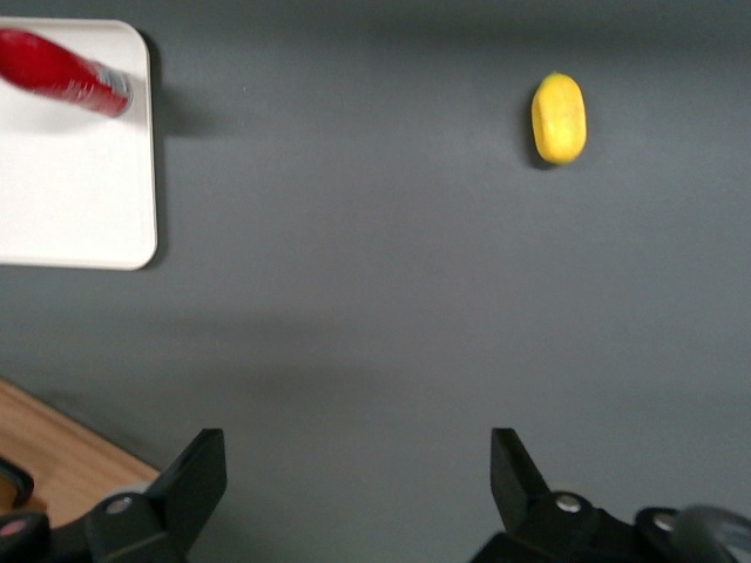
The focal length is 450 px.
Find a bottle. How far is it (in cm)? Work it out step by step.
Location: (35, 63)
Edge pixels: (52, 98), (70, 52)
Size in pixels = √((70 - 52)² + (98 - 52)²) = 49 px
Actual size ≈ 4.4 cm
Distance from the camera = focal length × actual size / size in pixels = 450 × 4.4 / 49 = 40.4 cm
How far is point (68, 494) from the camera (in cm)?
48.4
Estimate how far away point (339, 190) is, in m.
0.50
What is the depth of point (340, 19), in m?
0.47
